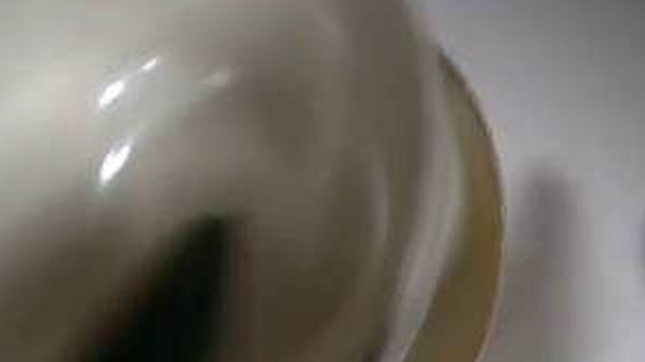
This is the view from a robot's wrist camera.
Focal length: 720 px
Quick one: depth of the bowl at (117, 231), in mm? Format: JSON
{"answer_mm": 162}

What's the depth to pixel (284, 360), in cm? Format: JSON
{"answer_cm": 14.2}

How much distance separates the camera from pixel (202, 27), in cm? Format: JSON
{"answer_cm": 14.9}

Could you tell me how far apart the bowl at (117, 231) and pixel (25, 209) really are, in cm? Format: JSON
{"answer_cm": 1.9}

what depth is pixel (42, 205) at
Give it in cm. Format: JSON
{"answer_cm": 16.0}

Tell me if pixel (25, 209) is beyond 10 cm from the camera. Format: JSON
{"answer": true}

